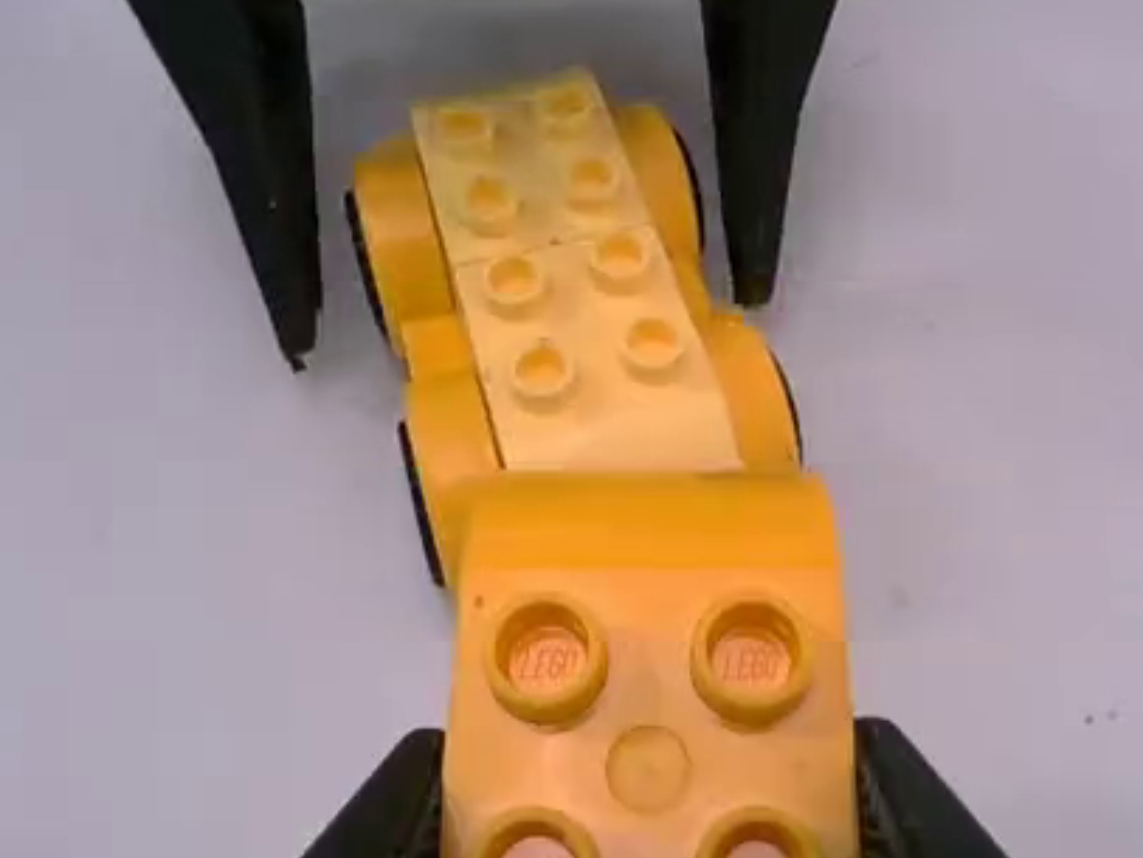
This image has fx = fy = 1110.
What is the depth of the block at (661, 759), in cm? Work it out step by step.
Actual span ≈ 3.1 cm
Opposite edges: (443, 759), (851, 759)
Apparent span = 851 − 443 = 408 px
Distance from the camera = focal length × actual span / apparent span = 1110 × 3.1 / 408 = 8.4 cm
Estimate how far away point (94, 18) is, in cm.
24.8
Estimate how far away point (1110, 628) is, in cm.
18.1
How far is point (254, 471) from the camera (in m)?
0.19
